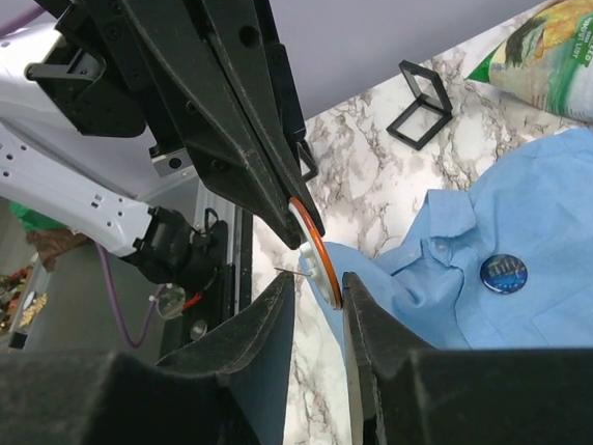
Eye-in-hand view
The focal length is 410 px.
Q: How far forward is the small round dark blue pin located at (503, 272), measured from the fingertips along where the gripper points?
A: The small round dark blue pin located at (503, 272): 14.4 cm.
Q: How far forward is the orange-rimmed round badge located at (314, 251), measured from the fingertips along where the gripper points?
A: The orange-rimmed round badge located at (314, 251): 1.1 cm.
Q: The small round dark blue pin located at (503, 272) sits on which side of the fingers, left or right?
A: Should be right.
